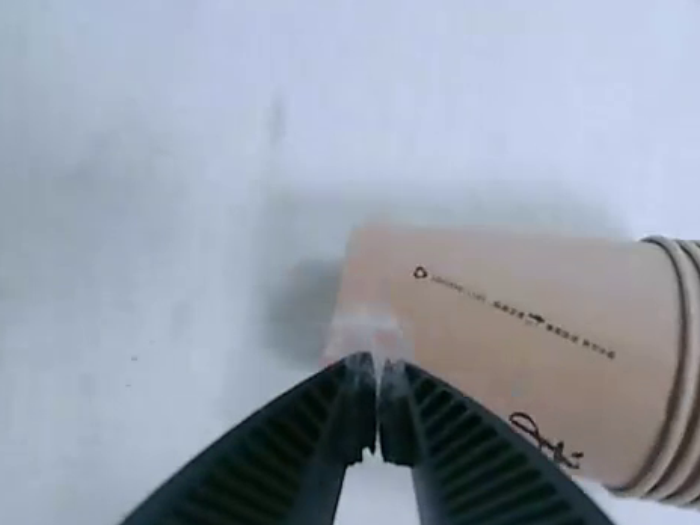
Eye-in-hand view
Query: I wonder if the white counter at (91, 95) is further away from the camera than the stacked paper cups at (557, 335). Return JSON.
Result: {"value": true}
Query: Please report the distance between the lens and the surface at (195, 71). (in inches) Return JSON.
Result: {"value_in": 9.0}
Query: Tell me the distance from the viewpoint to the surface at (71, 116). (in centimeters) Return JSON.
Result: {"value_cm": 22.3}
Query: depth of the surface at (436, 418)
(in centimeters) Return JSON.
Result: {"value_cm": 11.4}
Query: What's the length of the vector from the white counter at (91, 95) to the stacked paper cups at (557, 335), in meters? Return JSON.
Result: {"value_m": 0.162}
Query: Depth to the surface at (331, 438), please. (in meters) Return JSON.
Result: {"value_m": 0.114}
